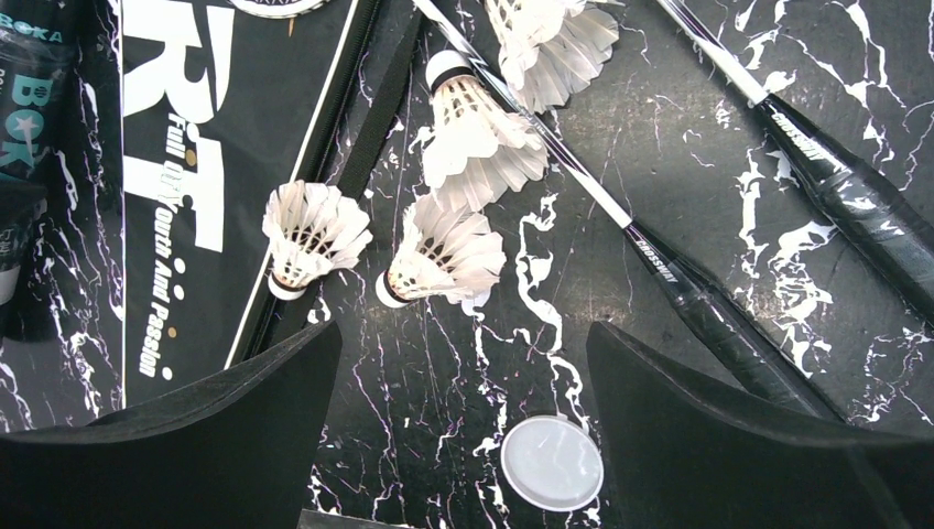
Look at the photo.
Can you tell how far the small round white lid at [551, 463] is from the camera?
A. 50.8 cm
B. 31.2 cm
B
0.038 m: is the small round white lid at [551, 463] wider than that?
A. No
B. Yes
B
